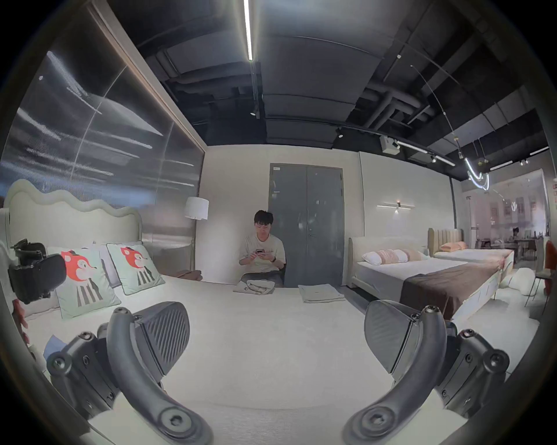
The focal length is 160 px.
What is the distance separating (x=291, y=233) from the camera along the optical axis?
9.707ft

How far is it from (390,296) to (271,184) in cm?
262.3

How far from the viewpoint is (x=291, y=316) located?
0.810 metres

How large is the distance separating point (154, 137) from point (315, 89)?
2133 millimetres

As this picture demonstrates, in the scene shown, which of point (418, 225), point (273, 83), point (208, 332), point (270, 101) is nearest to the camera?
point (208, 332)

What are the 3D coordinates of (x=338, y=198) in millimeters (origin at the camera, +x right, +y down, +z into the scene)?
(1156, -492, 3031)

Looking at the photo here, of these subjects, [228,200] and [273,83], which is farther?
[228,200]

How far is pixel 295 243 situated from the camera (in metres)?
2.946

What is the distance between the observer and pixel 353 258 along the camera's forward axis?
271.9 centimetres

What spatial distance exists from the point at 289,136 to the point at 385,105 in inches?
79.81

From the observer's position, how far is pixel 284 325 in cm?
71.1

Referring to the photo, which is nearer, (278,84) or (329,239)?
(278,84)

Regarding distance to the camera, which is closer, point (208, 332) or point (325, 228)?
point (208, 332)

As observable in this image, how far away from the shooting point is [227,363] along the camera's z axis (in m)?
0.407

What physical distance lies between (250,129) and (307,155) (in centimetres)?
133.8

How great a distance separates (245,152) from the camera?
3.065 meters

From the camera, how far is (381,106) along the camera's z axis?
2.238 m

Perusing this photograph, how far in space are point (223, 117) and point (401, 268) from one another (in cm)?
447.9

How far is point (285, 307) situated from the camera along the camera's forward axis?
920mm

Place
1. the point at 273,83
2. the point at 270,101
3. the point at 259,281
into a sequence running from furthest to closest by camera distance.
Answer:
1. the point at 270,101
2. the point at 273,83
3. the point at 259,281

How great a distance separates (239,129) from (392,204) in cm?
365.7

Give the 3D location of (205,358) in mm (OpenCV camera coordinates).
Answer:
(-255, 472, 409)

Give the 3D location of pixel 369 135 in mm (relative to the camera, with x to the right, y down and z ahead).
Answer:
(2160, -2101, 3189)
